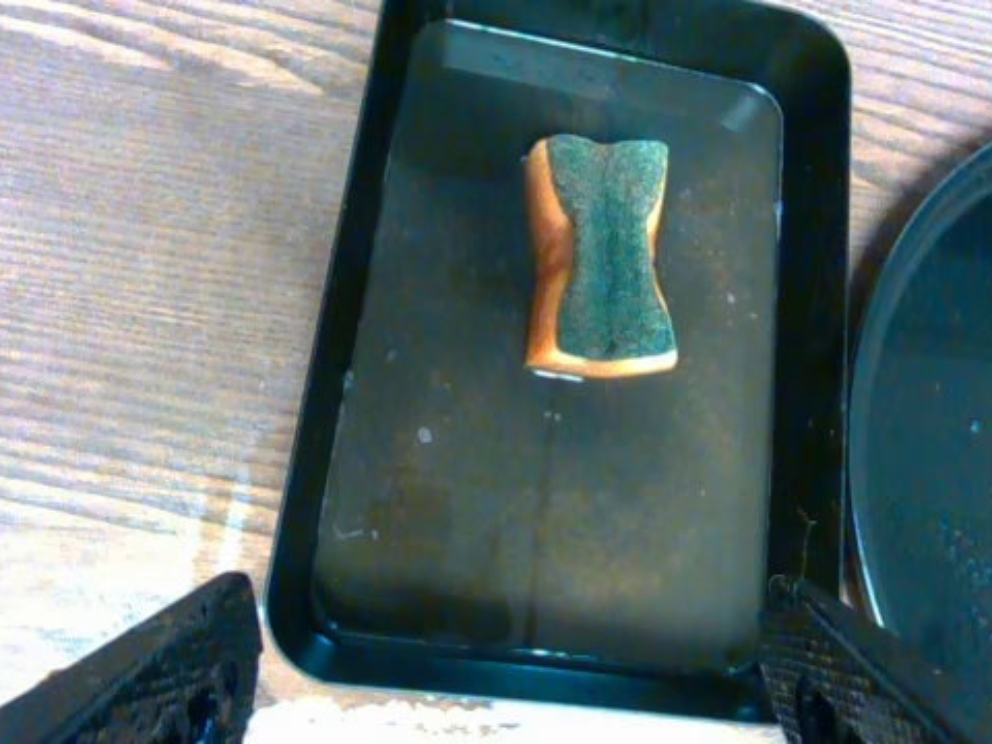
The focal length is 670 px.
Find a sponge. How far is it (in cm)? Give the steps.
Position in the image: (600, 321)
Edge pixels: (601, 145), (601, 377)
Size in the image = 377 − 145 = 232 px
Real size ≈ 8.8 cm
Distance = focal length × real size / size in the image = 670 × 8.8 / 232 = 25.4 cm
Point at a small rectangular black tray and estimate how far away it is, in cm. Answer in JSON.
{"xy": [747, 42], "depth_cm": 28.4}
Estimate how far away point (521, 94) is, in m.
0.286
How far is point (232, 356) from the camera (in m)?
0.249
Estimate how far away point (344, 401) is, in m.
0.249
